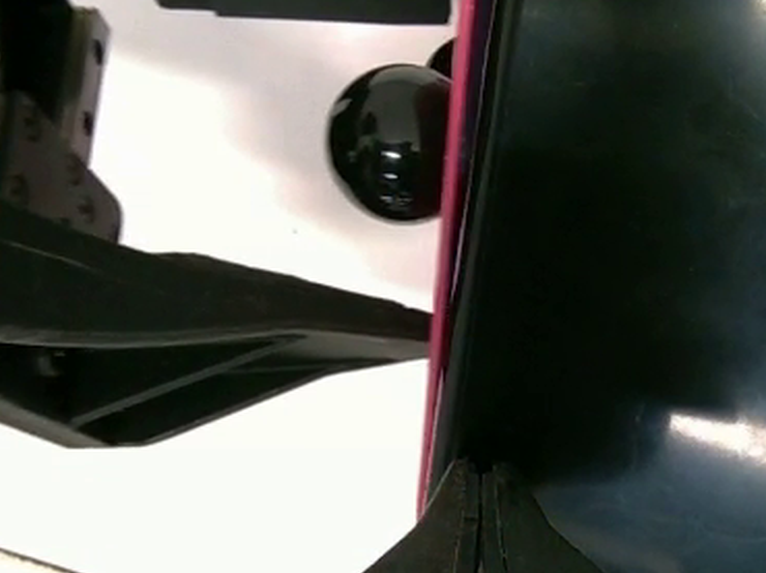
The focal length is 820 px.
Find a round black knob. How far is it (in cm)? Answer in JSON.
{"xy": [388, 121], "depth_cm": 14.9}
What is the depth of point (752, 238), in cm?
12.2
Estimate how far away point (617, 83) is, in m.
0.115
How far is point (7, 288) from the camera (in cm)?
11.3
